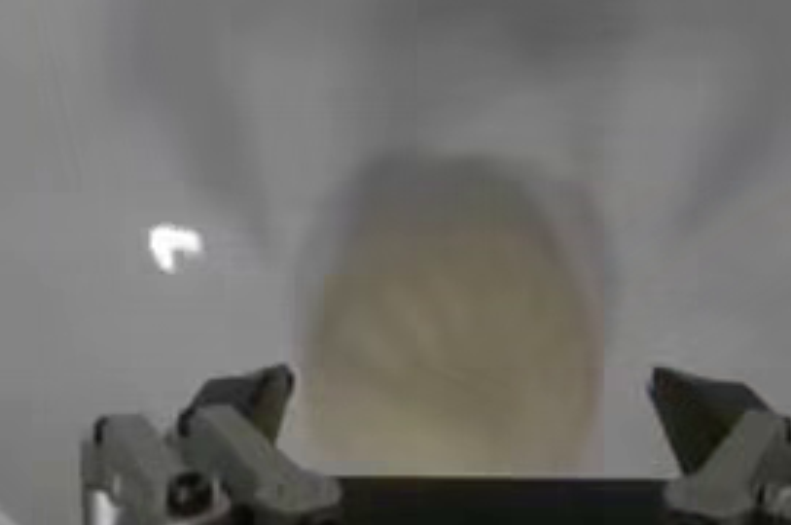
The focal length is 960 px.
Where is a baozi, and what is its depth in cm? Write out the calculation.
Location: (453, 307)
Edge pixels: (313, 313), (605, 313)
Apparent size = 605 - 313 = 292 px
Physical size ≈ 8.1 cm
Distance from the camera = focal length × physical size / apparent size = 960 × 8.1 / 292 = 26.6 cm
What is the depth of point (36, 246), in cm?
24.3
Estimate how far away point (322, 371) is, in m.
0.261
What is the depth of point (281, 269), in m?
0.257
